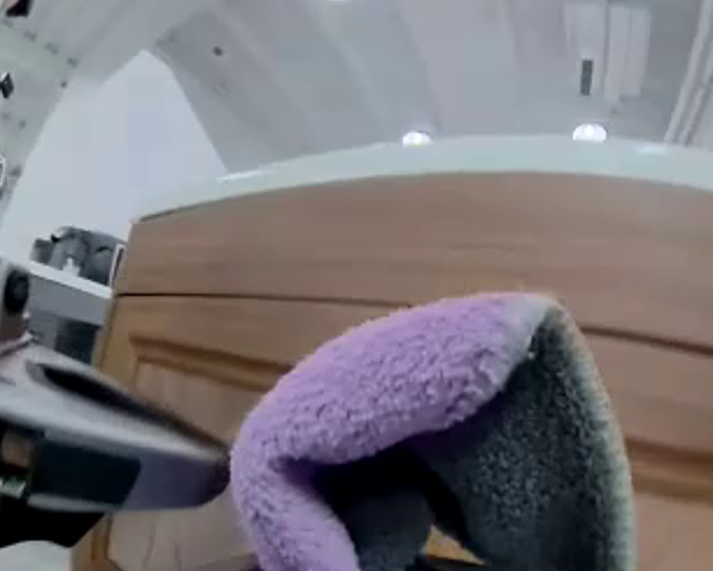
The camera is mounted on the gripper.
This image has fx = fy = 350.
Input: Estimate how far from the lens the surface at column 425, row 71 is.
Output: 456.0 cm
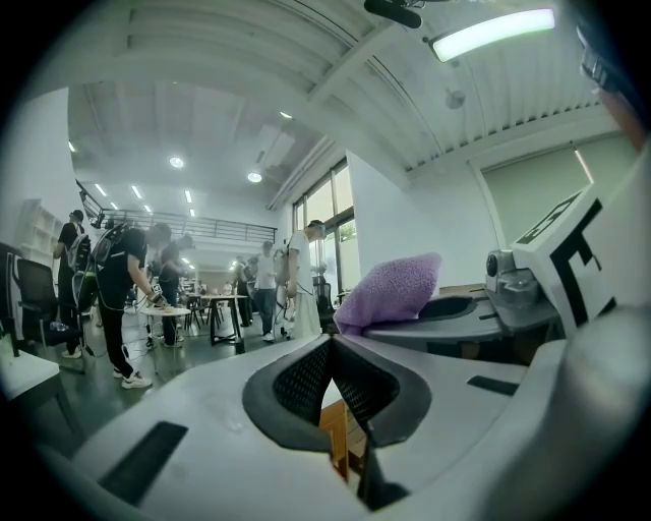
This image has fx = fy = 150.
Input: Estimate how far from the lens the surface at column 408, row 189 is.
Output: 219.2 cm
